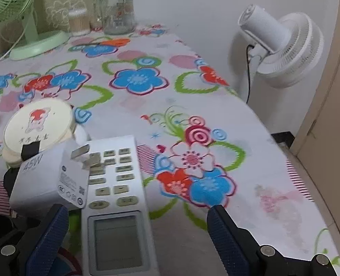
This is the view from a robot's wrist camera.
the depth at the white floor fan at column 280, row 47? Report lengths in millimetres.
Roughly 543 millimetres.
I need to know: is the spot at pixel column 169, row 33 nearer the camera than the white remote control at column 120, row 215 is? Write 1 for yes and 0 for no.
0
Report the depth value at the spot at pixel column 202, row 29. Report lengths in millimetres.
Looks like 652 millimetres.
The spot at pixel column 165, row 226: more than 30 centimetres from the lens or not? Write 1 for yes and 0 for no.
0
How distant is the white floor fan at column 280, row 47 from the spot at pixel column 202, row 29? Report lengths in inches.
It comes to 10.5 inches.
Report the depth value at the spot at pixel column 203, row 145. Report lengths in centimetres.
Estimated at 19.8 centimetres.
